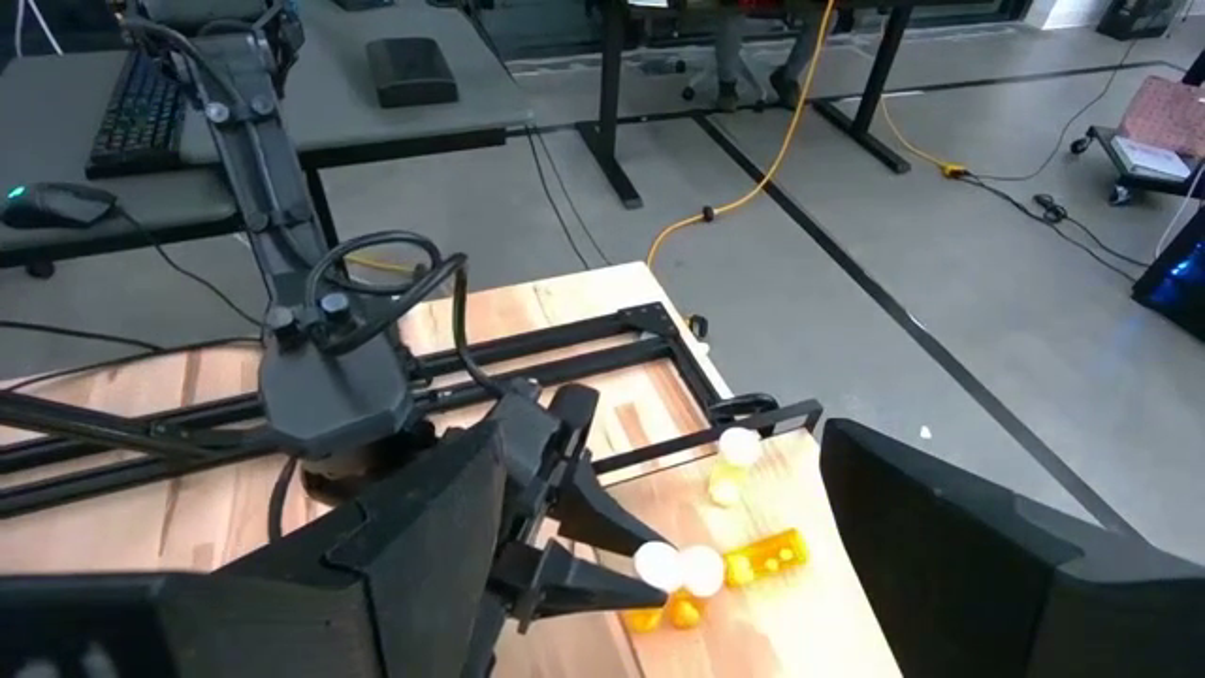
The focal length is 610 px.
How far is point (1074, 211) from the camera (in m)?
2.703
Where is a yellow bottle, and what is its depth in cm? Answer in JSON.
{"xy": [739, 454], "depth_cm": 39.8}
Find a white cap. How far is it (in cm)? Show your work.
Location: (701, 558)
Edge pixels: (701, 547), (701, 596)
Size in the image = 596 - 547 = 49 px
Physical size ≈ 2.6 cm
Distance from the camera = focal length · physical size / size in the image = 610 · 2.6 / 49 = 32.4 cm
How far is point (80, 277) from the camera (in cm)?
204.0
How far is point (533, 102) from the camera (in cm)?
317.7
